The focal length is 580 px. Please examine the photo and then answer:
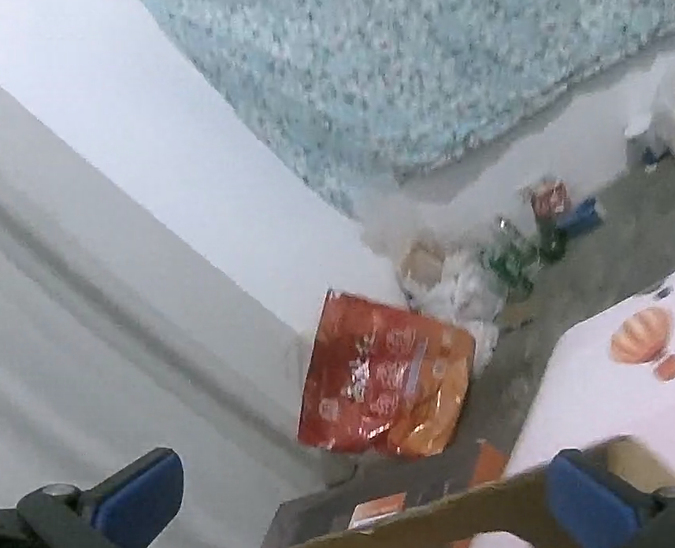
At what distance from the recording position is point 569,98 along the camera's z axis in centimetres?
155.5

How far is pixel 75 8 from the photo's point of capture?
5.569ft

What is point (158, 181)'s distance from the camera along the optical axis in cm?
161.7

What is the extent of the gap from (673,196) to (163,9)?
1.677m

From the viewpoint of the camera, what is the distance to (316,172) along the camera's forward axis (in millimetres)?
2018

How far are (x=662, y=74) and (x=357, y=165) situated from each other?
1010 mm

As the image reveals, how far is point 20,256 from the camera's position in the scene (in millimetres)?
1517

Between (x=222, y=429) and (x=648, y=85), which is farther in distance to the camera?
(x=222, y=429)

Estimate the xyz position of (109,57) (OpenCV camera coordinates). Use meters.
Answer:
(-0.726, -0.700, 1.708)

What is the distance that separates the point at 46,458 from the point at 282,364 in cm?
73.5

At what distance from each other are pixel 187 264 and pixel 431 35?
3.127ft

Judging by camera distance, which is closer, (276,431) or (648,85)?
(648,85)

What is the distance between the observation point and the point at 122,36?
1.785 m

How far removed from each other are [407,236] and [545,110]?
65.0 cm

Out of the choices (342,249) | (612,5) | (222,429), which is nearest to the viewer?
(612,5)

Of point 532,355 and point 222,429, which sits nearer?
point 532,355

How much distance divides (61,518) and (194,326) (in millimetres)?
1687

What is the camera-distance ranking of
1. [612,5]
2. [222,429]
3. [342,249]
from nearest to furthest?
[612,5], [222,429], [342,249]

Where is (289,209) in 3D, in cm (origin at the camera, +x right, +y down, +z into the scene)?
(-15.6, -21.0, 192.0)

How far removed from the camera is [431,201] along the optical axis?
1906 millimetres

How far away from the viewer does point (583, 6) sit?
141.6 cm

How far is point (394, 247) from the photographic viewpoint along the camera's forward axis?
205.2 centimetres

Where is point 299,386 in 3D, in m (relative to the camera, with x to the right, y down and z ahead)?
(-0.113, 0.334, 1.741)
